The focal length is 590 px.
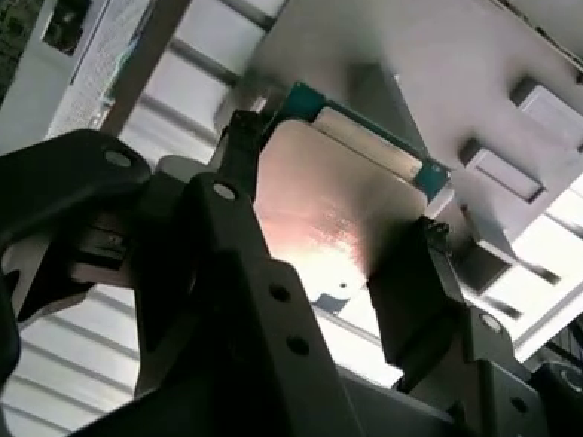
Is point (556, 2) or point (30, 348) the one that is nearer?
point (556, 2)

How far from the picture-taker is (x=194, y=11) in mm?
342

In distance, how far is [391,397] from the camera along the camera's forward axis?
87 millimetres

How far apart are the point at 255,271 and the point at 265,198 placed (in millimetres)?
55

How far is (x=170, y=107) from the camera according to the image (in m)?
0.371

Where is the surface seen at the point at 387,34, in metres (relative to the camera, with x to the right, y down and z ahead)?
(0.055, -0.105, 0.343)

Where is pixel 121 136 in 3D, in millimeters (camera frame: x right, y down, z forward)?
(-110, -53, 381)

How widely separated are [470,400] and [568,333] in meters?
1.424

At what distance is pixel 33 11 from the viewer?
0.319 m

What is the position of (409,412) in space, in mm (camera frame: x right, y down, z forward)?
(17, 29, 86)

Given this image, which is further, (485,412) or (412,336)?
(412,336)

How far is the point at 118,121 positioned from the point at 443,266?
0.266 m

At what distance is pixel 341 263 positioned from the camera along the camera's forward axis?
0.501ft

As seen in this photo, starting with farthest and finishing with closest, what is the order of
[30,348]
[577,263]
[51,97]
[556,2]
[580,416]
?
[30,348] → [577,263] → [556,2] → [51,97] → [580,416]

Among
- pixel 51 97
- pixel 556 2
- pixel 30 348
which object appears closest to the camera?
pixel 51 97

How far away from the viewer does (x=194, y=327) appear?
3.60 inches

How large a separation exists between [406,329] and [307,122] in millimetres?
52

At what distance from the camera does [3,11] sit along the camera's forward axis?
319 millimetres

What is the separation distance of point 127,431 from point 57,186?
4.4cm

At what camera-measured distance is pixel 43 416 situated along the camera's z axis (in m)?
0.515

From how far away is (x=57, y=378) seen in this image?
0.489m

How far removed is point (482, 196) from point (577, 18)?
120 millimetres

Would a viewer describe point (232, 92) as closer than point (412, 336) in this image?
No
